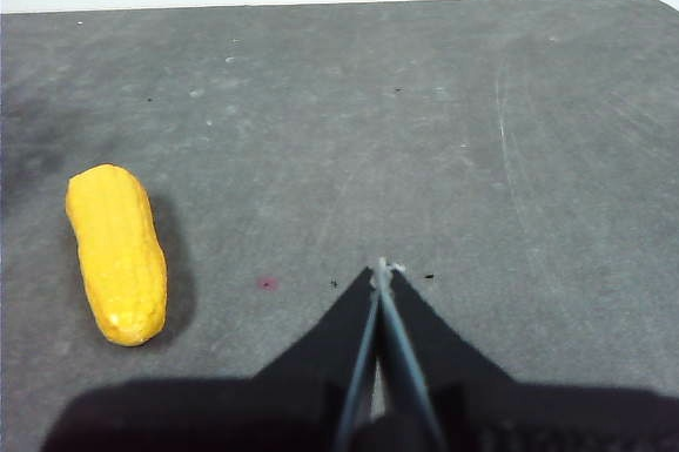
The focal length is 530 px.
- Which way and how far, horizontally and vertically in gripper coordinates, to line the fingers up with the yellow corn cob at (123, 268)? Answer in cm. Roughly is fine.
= left 13, down 6
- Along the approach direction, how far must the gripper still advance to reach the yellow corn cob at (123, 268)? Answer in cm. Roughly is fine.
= 11
